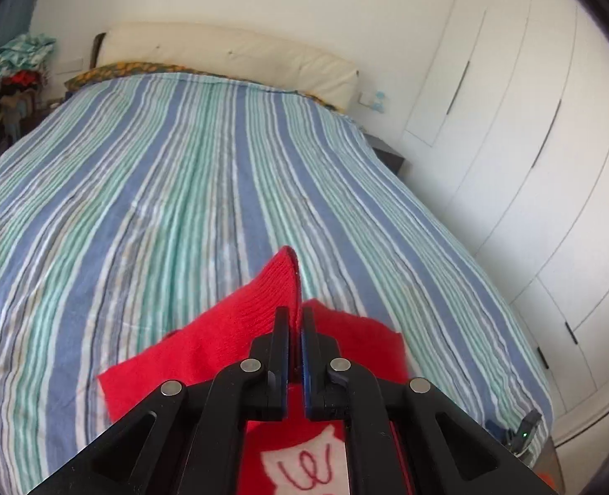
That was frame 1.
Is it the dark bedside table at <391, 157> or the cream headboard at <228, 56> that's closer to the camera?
The cream headboard
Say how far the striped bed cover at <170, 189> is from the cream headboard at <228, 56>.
1.004 meters
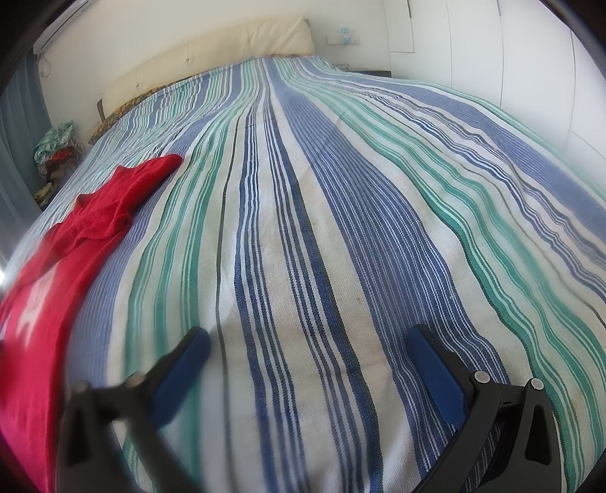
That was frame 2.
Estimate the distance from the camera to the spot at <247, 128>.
0.293 meters
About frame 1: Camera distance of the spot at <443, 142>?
1.523 meters
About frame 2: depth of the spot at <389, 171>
0.165 meters
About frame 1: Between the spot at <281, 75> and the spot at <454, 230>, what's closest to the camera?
The spot at <281, 75>
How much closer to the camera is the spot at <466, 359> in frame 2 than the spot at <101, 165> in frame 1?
0.472 meters
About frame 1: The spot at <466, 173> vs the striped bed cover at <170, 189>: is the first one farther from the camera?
Yes
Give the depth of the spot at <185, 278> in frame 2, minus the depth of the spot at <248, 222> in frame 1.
-0.427 meters
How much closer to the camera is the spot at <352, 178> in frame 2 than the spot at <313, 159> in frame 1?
0.801 meters
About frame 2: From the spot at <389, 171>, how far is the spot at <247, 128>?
0.231 meters
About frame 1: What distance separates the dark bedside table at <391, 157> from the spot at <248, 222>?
1.395 meters
